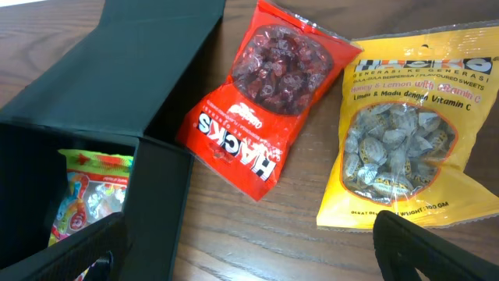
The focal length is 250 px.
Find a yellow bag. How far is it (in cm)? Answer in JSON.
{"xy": [422, 80], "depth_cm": 18.5}
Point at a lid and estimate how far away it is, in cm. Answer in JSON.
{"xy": [101, 92], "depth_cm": 24.3}
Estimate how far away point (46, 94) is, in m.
0.266
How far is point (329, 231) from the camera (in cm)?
21.1
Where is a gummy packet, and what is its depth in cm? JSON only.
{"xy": [242, 126], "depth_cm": 22.4}
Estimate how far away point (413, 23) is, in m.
0.224
